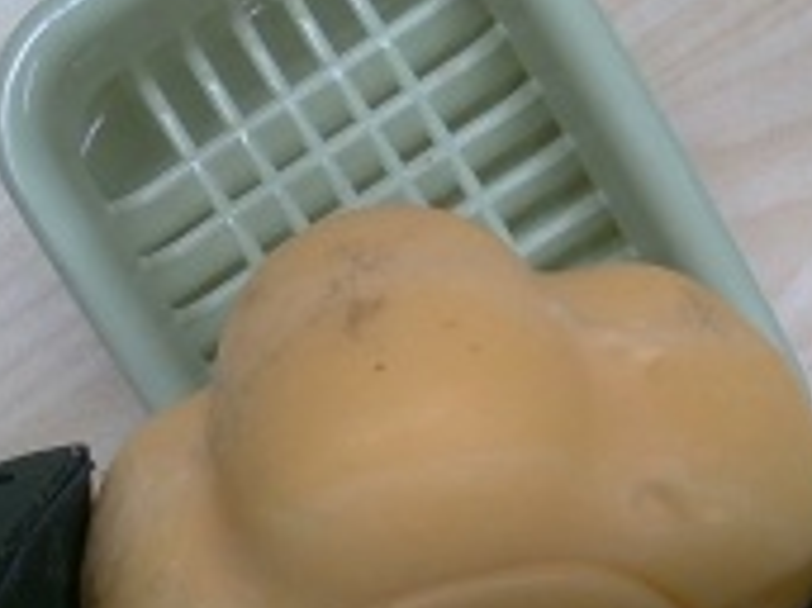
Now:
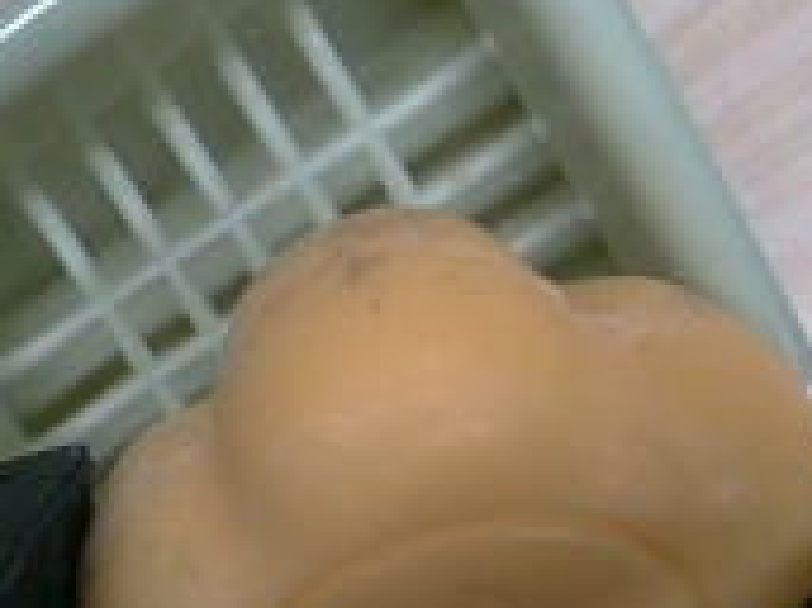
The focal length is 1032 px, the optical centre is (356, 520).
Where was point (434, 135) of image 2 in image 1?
[429, 45]
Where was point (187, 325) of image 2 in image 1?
[252, 182]
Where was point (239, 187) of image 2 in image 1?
[291, 82]
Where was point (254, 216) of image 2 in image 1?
[301, 102]
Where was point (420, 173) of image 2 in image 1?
[419, 72]
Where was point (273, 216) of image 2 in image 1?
[315, 102]
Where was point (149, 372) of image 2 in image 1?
[224, 215]
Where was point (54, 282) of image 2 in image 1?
[157, 150]
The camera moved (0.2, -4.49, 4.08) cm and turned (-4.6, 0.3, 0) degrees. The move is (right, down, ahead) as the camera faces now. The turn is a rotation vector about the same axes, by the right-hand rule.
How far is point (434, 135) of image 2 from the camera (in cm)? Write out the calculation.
In image 1: (429, 45)
Lens distortion: small
Without the rotation = (429, 45) rotated by (4.6, -0.3, 0) degrees = (427, -59)
Disparity in y = -59 - 135 = -194 px
Pixels from centre = -59 - 520 = -579 px
Depth = (focal length * move down - pixels from centre * move ahead) / disparity = (1032 * (-4.49) - (-579) * 4.08) / (-194) = (-4633.68 - (-2362.32)) / (-194) = -2271.36 / (-194) = 11.7 cm
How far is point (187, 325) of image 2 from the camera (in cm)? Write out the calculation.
In image 1: (252, 182)
Lens distortion: small
Without the rotation = (252, 182) rotated by (4.6, -0.3, 0) degrees = (243, 87)
Disparity in y = 87 - 325 = -238 px
Pixels from centre = 87 - 520 = -433 px
Depth = (focal length * move down - pixels from centre * move ahead) / disparity = (1032 * (-4.49) - (-433) * 4.08) / (-238) = (-4633.68 - (-1766.64)) / (-238) = -2867.04 / (-238) = 12.0 cm
